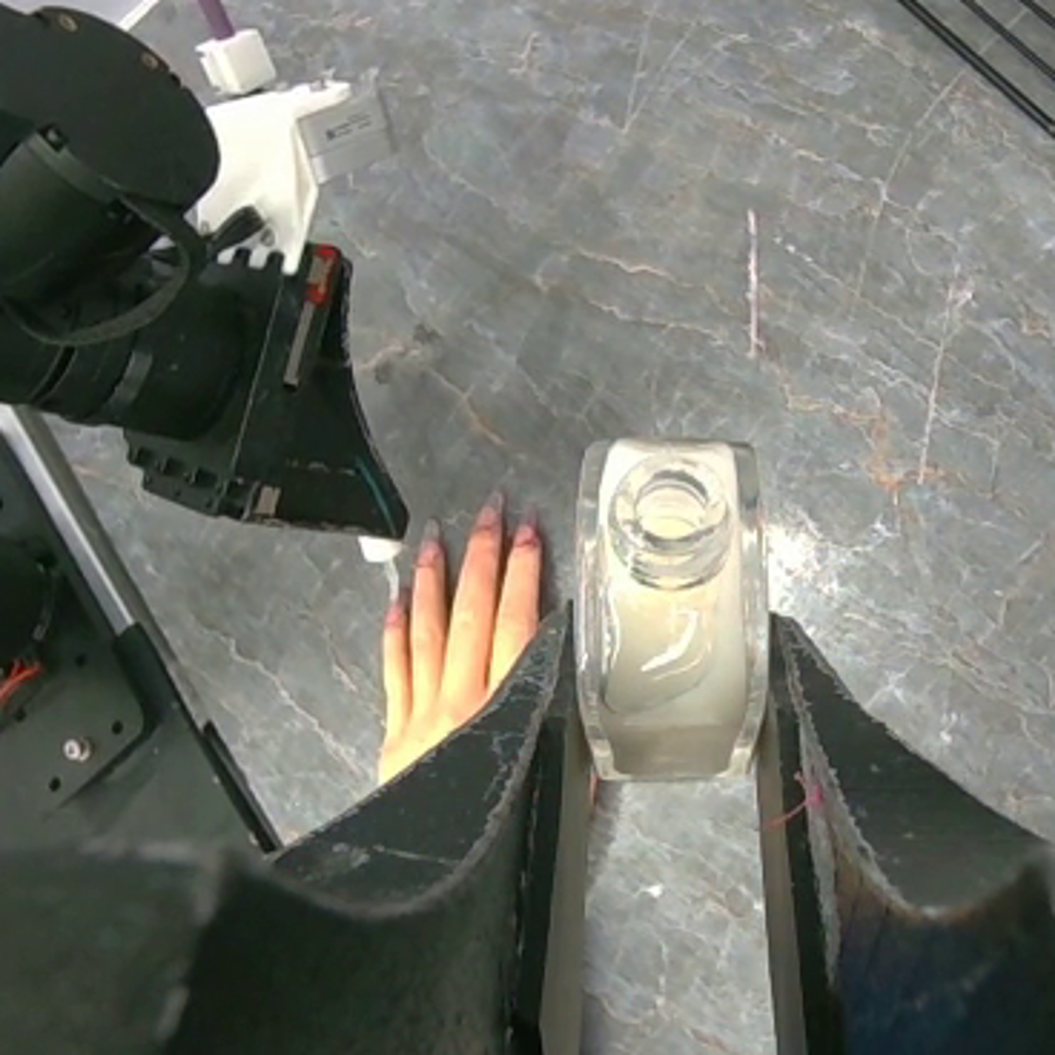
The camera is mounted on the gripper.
<question>For an observer way out past the small white cap at x=236, y=67 and the bottle at x=672, y=612, facing the camera, which would be the foreground object, the bottle at x=672, y=612 or the small white cap at x=236, y=67?</question>
<answer>The small white cap</answer>
<question>In a depth map where nearer surfaces are rendered brighter, which of the small white cap at x=236, y=67 or the bottle at x=672, y=612 would appear brighter?</question>
<answer>The bottle</answer>
<question>The gripper is over the small white cap at x=236, y=67 and must go to the bottle at x=672, y=612. Which way across the image should it move, left or right?</question>
<answer>Right</answer>
<question>Sliding the small white cap at x=236, y=67 toward the bottle at x=672, y=612? Push it right or left, as the camera sees it?</question>
<answer>Right</answer>
<question>If rows were numbered upward starting from the bottom edge, which of the small white cap at x=236, y=67 or the bottle at x=672, y=612 would be in a lower-numbered row?</question>
<answer>The bottle</answer>
